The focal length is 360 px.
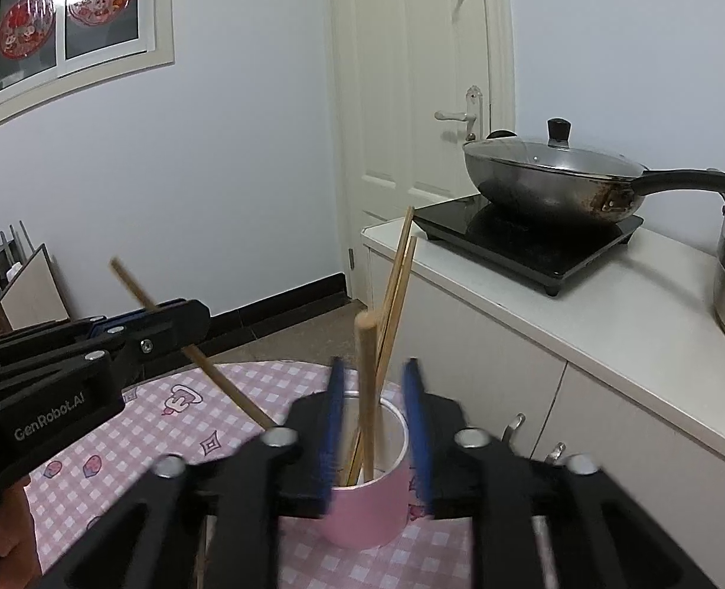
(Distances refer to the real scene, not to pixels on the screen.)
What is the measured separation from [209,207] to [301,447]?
156.2cm

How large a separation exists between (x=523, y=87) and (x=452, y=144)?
310 mm

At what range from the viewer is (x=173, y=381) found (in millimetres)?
417

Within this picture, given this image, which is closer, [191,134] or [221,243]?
[191,134]

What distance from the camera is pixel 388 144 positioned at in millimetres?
1264

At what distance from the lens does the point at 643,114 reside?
49.2 centimetres

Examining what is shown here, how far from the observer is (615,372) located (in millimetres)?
281

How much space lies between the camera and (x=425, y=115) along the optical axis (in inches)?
41.17

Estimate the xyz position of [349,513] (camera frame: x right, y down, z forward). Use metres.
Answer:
(-0.009, 0.134, 0.196)

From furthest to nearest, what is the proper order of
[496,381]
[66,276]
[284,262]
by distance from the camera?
[284,262] > [66,276] > [496,381]

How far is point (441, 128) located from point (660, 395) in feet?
3.189

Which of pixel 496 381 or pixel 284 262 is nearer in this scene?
pixel 496 381

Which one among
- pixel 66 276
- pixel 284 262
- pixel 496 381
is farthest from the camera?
pixel 284 262

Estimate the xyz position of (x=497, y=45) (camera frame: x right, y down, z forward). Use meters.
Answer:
(0.336, -0.618, 0.710)

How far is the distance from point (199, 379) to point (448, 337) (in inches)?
13.18

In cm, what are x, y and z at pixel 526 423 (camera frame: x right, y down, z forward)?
(20.5, 16.5, 40.8)

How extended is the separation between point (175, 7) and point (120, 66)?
32.6 centimetres

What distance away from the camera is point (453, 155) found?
1.013m

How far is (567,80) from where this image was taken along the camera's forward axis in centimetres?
61.0

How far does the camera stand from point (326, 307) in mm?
1868

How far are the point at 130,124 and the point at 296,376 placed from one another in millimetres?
1336

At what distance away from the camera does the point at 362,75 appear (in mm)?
1235

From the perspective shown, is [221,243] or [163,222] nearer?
[163,222]
